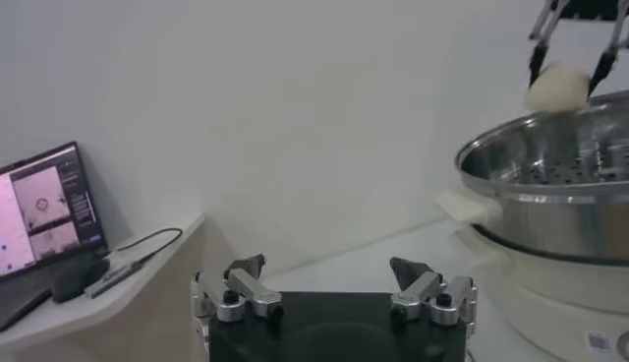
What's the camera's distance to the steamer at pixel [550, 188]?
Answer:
28 centimeters
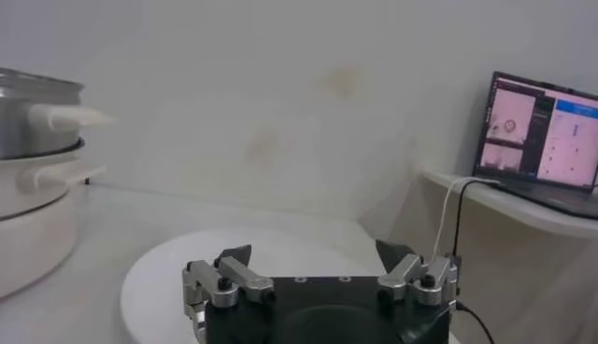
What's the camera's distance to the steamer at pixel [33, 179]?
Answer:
29 centimeters
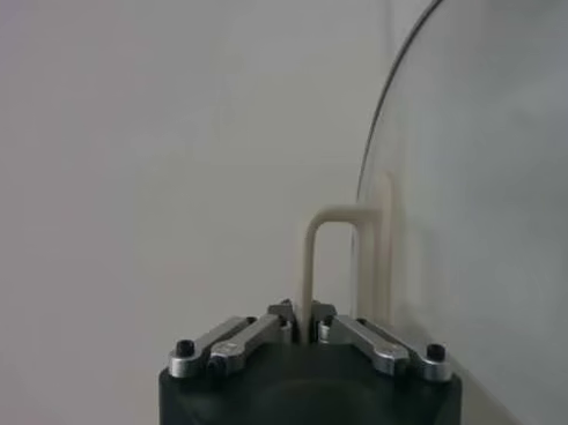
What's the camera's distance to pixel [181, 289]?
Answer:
59 centimeters
